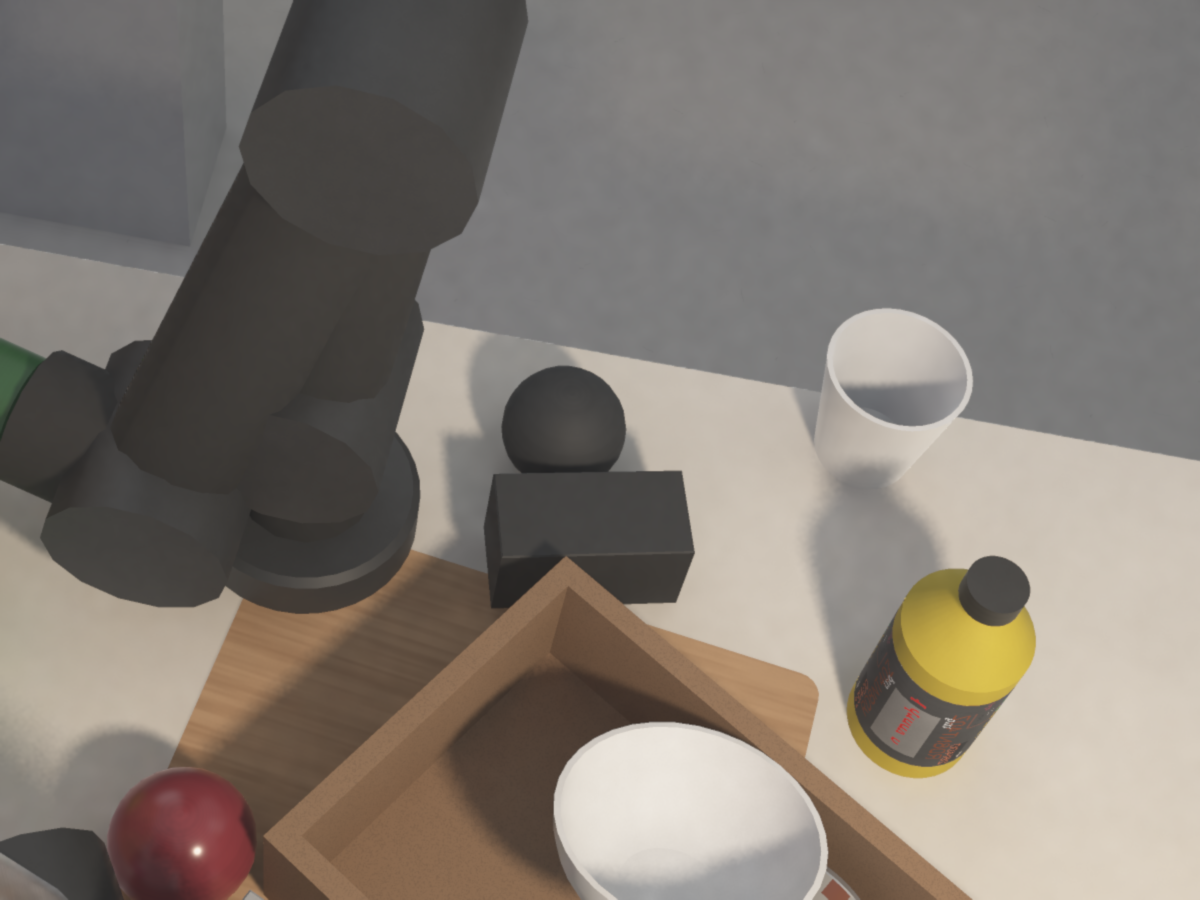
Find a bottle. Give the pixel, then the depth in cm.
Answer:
(943, 667), 88.2 cm

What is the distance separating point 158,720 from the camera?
92.6cm

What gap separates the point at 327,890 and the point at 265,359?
0.230 metres

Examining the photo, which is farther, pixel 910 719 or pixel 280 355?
pixel 910 719

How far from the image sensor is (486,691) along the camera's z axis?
0.921m

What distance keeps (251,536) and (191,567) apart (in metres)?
0.069

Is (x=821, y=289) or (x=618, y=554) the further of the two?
(x=821, y=289)

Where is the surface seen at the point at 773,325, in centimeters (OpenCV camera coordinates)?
(21.3, -15.3, 232.8)

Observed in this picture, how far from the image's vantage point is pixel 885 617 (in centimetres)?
101.8

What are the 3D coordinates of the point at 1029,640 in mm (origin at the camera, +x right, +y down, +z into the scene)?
(203, 90, 894)

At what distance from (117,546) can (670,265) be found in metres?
1.535

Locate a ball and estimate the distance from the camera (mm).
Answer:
(563, 423), 980 mm

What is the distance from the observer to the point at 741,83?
8.343 feet

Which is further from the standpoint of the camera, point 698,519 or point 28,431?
point 698,519

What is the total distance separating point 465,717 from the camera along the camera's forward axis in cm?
92.2

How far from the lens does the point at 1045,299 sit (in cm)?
241.5

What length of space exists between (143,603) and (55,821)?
0.110 meters

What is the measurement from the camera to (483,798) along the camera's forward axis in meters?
0.925

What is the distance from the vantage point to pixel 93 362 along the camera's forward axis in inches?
40.63
